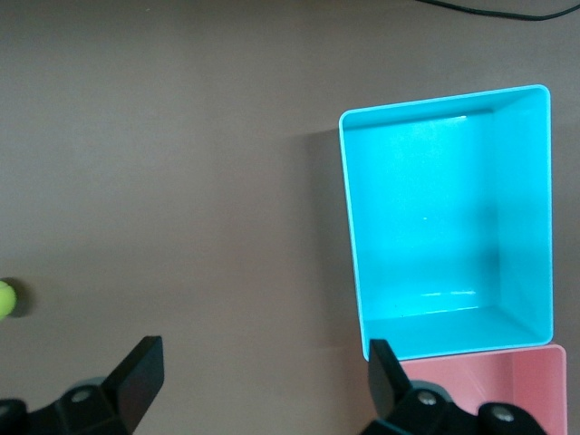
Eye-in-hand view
Input: Could you tell me the side and height adjustment to line the gripper up with the blue bin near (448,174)? Roughly is fine. Reply in plain English.
Output: 10 inches right and 3 inches up, roughly.
Input: Would moving the gripper 18 inches in its pointing direction leave it still before the blue bin?
Output: no
